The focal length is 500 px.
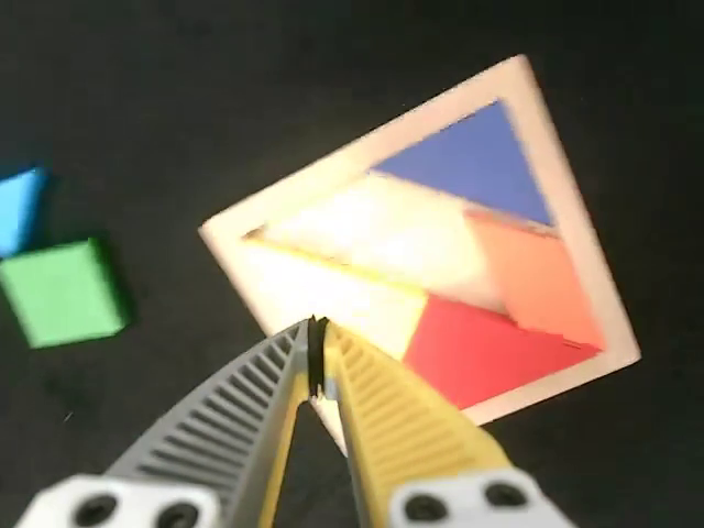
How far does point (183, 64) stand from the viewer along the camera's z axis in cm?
16.1

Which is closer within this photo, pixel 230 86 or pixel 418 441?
pixel 418 441

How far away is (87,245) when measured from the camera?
0.585ft

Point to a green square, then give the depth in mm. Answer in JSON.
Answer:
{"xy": [64, 290], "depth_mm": 180}

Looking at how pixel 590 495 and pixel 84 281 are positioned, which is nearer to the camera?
pixel 84 281

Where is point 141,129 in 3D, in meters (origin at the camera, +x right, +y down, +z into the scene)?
(-0.067, -0.043, 0.169)

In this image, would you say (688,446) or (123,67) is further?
(688,446)

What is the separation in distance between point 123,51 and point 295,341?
0.366 ft

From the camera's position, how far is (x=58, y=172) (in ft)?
0.57

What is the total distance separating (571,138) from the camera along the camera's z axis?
16.6cm

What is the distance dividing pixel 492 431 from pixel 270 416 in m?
0.14

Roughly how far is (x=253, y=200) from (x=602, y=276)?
12.5 cm

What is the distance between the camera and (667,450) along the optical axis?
0.21m

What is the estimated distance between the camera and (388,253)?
0.590ft

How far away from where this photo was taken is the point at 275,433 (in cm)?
9.7

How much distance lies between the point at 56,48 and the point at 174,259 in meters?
0.08

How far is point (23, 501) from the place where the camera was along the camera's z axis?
22.6 cm

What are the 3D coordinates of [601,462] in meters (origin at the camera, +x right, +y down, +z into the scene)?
(0.109, 0.086, 0.211)
